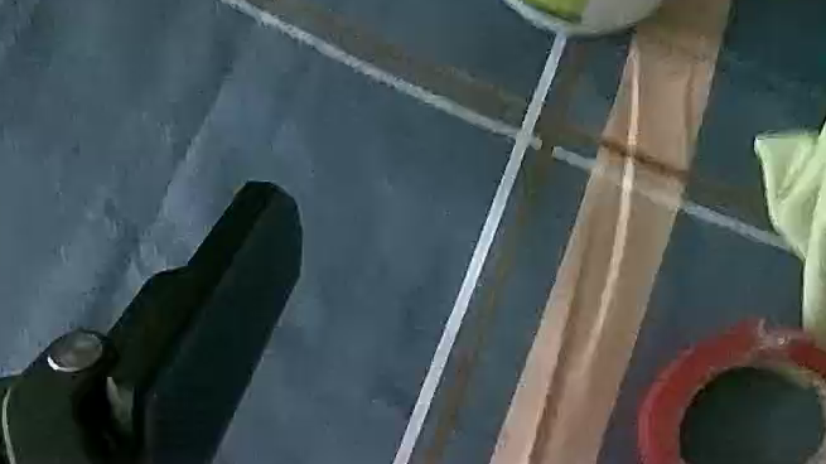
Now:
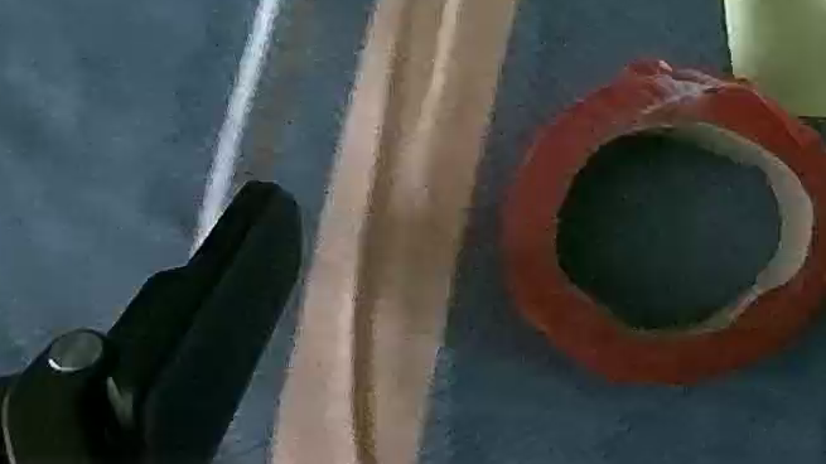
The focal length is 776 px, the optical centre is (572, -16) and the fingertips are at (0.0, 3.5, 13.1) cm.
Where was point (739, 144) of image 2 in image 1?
[805, 377]
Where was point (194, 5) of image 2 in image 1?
[419, 251]
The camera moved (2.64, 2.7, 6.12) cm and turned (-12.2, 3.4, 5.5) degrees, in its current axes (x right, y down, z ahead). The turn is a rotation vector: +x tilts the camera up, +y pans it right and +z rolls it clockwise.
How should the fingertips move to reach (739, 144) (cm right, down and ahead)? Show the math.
Match in image 1: (805, 377)
Lens distortion: too large to triangulate
Estimated depth ≈ 13.2 cm
Right of the camera = (x - centre x) · depth / focal length = (739 - 572) · 13.2 / 776 = 2.8 cm
Down from the camera = (y - centre y) · depth / focal length = (144 - (-16)) · 13.2 / 776 = 2.7 cm
From the fingertips = (right, down, depth) - fingertips = (2.8, 2.7, 13.2) - (0.0, 3.5, 13.1) = (2.8, -0.8, 0.1) cm
Between the fingers? maybe
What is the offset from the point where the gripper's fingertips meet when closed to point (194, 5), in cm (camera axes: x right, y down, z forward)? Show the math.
Match in image 1: (419, 251)
Lens distortion: too large to triangulate
Estimated depth ≈ 13.7 cm
Right of the camera ≈ -7.3 cm
Down from the camera ≈ 0.4 cm
From the fingertips = (right, down, depth) - fingertips = (-7.3, 0.4, 13.7) - (0.0, 3.5, 13.1) = (-7.3, -3.1, 0.6) cm
Between the fingers? no
